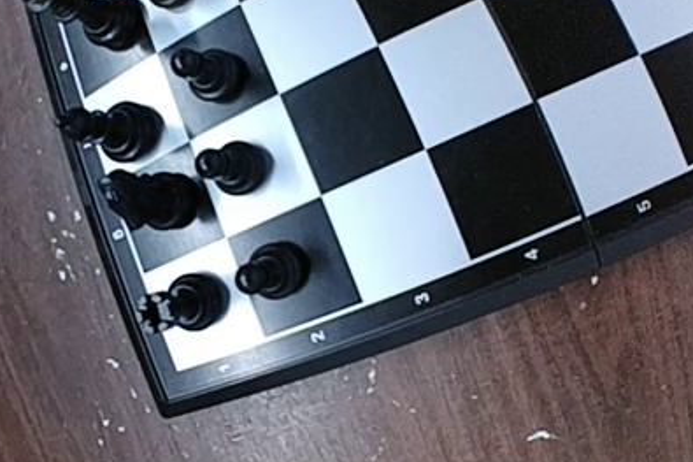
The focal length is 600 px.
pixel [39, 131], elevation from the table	0 inches
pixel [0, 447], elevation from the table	0 inches
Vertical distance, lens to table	7 inches
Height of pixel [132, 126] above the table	1 inch
